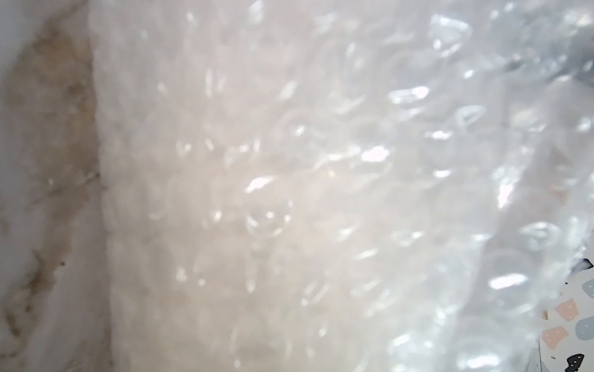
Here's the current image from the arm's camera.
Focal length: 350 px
1. How far does point (56, 168) lie from the point of view of this shot? Answer in a sentence.
That's 80 millimetres.
2. How far does point (73, 187) lie from the point of view of this shot? Answer in a sentence.
That's 82 millimetres.
3. How far does point (99, 355) lie from the point of view of this shot? Answer in a sentence.
That's 82 millimetres.
4. How far does point (25, 138) lie from the point of view of this shot? Answer in a sentence.
That's 76 millimetres.
5. How far does point (579, 311) lie from the point of view of this shot? Answer in a sentence.
That's 552 millimetres.
6. How far does point (21, 256) lie from the point of view of this shot? Answer in a sentence.
That's 72 millimetres.
7. Tell me the distance between the camera and point (585, 264). Answer in a sentence.
It's roughly 530 millimetres from the lens.
